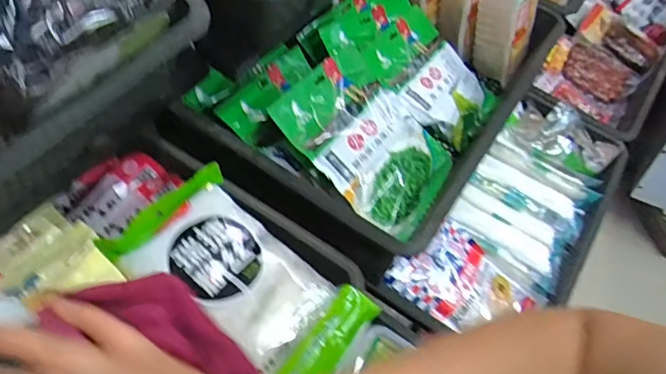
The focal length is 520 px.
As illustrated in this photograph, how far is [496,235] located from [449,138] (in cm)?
23.7

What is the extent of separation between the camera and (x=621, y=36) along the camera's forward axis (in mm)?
1242

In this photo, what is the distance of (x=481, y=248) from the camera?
883 millimetres

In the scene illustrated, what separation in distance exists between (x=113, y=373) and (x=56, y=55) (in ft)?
0.652

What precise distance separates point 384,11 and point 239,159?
365 millimetres

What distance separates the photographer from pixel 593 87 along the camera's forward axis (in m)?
1.219

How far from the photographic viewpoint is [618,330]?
0.317m

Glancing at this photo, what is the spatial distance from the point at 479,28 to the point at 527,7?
0.255ft

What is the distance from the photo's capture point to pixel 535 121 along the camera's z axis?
3.488ft

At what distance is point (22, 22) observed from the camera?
0.330 meters

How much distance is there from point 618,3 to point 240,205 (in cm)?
122.4

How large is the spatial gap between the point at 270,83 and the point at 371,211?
0.229 metres

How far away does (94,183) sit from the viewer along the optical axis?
2.126 feet

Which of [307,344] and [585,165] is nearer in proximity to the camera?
[307,344]

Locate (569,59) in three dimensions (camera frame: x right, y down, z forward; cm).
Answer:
(57.2, -31.0, 125.2)

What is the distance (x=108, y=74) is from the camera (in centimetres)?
38.9

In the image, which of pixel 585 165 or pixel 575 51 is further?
pixel 575 51

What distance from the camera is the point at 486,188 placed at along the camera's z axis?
96.6 centimetres

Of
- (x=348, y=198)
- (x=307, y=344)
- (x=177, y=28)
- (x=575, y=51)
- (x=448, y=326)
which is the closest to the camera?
(x=177, y=28)

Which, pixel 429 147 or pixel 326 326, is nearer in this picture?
pixel 326 326

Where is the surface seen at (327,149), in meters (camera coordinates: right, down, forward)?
(-0.007, -0.046, 0.629)

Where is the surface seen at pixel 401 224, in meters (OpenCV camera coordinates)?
(0.088, 0.048, 0.663)

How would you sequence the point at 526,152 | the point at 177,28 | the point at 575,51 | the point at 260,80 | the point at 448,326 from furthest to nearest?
the point at 575,51, the point at 526,152, the point at 448,326, the point at 260,80, the point at 177,28
